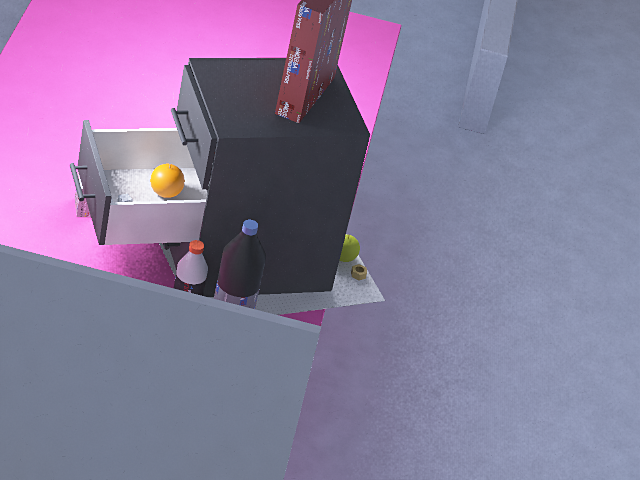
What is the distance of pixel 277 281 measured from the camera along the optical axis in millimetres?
4143

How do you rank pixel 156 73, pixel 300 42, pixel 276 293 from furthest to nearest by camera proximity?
pixel 156 73 → pixel 276 293 → pixel 300 42

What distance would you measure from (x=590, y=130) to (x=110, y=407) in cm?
294.6

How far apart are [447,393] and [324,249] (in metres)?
1.02

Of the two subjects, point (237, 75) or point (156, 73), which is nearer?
point (237, 75)

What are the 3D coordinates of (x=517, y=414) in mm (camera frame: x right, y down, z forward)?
(513, 453, 4992)

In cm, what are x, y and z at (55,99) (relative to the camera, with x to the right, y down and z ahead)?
(-62.8, -33.4, 456.6)

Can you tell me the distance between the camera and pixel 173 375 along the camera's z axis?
3402 mm

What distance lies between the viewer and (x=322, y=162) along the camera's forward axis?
395.4 centimetres

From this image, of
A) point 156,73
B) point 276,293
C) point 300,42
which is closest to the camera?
point 300,42

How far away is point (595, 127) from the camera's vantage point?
6.09 meters

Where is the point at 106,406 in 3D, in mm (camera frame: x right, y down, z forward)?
(-386, 301, 3476)

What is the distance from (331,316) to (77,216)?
3.622 ft

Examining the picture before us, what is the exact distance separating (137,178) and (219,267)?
273 mm

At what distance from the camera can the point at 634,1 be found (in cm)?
674.6

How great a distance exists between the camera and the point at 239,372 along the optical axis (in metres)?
3.37

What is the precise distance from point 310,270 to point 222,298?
0.30 m

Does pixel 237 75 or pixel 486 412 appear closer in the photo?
pixel 237 75

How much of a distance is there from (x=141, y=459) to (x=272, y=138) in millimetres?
732

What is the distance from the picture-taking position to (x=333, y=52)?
3976 millimetres

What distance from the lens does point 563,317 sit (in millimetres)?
5332

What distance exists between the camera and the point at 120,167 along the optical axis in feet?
13.63

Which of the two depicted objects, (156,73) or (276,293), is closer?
(276,293)
